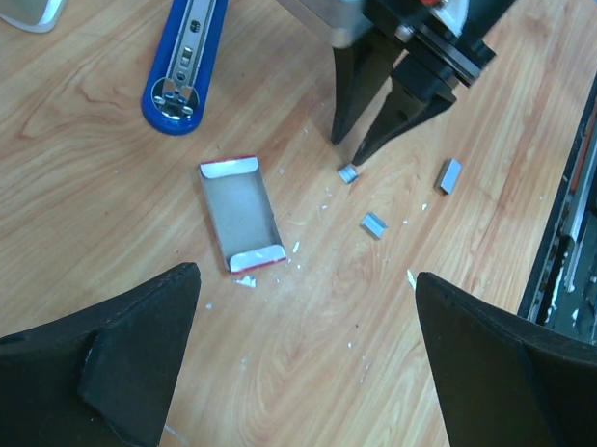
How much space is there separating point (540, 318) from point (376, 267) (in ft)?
0.665

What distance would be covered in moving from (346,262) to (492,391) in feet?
0.631

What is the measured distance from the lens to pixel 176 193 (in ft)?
0.771

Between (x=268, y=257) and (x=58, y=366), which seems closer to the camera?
(x=58, y=366)

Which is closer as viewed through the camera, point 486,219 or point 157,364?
point 157,364

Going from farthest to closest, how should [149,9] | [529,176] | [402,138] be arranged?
1. [529,176]
2. [402,138]
3. [149,9]

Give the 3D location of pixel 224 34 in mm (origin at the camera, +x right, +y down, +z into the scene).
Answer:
(-53, -135, 270)

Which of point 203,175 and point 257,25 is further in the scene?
point 257,25

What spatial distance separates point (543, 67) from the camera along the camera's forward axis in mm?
439

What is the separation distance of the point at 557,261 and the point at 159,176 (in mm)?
397

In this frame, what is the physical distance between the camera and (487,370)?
8.6 cm

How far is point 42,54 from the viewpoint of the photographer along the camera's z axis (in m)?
0.219

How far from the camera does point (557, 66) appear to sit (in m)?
0.454

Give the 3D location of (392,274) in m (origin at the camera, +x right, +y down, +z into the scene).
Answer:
(0.073, 0.039, 0.290)

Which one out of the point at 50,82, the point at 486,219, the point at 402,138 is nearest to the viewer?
the point at 50,82

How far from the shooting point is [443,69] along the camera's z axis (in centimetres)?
16.1

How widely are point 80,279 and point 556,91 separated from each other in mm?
522

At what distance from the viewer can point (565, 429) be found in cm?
6.1

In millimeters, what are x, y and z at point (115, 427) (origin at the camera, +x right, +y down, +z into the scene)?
(-43, 48, 88)

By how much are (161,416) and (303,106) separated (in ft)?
0.759

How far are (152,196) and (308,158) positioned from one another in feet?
0.368

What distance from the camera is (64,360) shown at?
6.9cm

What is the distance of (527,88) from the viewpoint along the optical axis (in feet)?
1.367
